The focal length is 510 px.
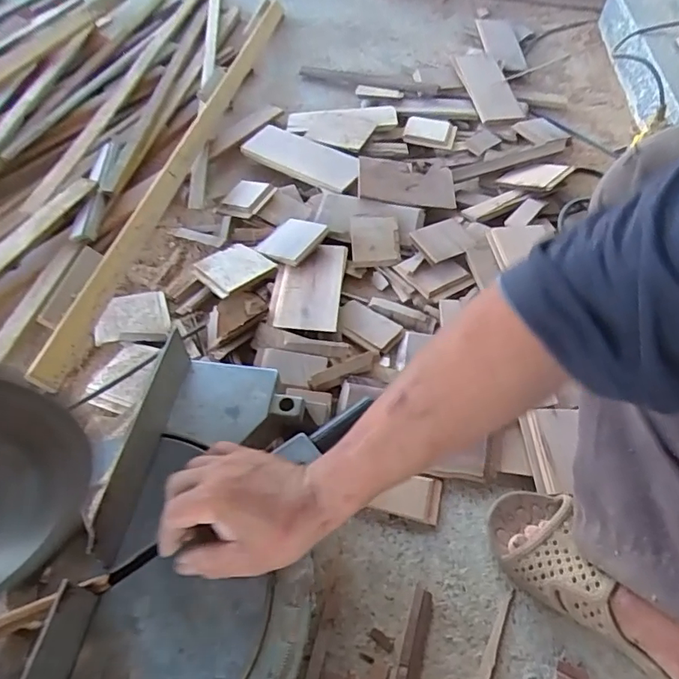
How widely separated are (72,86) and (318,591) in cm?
99.2

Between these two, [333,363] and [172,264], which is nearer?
[333,363]

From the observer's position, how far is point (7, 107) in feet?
3.146

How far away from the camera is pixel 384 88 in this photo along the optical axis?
3.574 feet

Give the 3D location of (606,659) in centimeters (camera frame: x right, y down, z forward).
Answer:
(25.1, 30.0, 47.7)

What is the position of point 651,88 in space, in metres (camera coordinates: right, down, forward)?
(0.622, -0.501, 1.013)

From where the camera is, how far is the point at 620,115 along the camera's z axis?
107.8 cm

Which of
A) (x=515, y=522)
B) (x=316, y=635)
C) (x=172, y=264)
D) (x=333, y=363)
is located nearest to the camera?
(x=316, y=635)

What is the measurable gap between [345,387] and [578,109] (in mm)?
884

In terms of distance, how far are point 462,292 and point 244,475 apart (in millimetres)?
461

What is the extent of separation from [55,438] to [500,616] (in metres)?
0.442

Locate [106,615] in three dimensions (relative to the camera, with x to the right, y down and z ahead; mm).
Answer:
(-180, 213, 392)

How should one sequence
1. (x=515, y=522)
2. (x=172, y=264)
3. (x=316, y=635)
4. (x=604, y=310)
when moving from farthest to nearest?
(x=172, y=264), (x=515, y=522), (x=316, y=635), (x=604, y=310)

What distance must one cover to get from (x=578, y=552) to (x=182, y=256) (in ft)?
2.132

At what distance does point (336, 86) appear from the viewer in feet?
3.630

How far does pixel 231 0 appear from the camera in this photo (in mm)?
1344

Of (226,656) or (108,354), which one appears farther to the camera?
(108,354)

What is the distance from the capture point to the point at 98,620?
0.390 meters

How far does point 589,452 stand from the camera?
46.1 cm

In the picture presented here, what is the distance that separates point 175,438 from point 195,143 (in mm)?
601

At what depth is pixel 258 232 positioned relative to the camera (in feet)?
2.670

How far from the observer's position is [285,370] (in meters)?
0.632

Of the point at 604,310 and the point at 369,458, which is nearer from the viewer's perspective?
the point at 604,310
